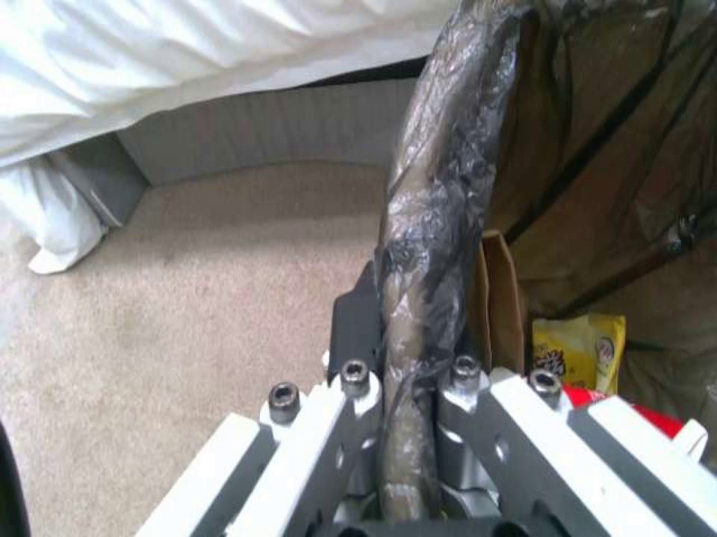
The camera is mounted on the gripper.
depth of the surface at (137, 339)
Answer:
roughly 0.648m
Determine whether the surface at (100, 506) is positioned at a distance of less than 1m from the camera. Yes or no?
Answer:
yes
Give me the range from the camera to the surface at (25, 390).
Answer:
roughly 0.630m
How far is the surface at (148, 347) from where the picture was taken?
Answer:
roughly 0.637m
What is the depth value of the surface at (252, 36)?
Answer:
roughly 0.453m
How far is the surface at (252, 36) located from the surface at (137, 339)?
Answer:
roughly 0.451m
